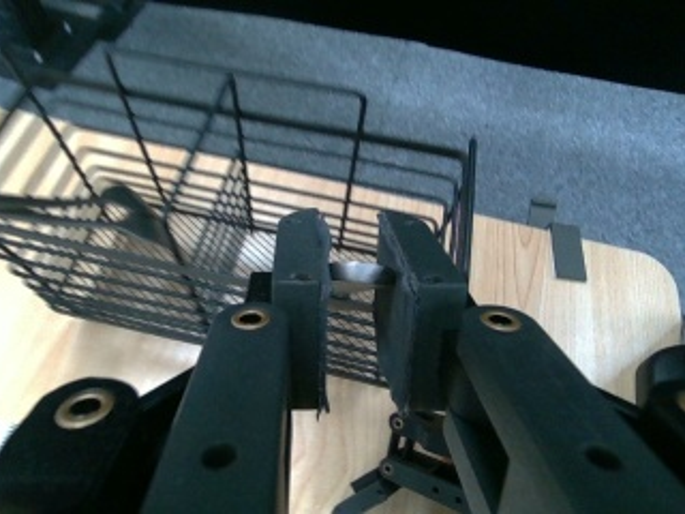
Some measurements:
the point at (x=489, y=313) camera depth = 8 centimeters
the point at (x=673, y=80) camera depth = 106 centimeters
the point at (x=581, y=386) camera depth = 6 centimeters
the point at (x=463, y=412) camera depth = 8 centimeters
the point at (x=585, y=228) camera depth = 112 centimeters
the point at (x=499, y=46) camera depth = 106 centimeters
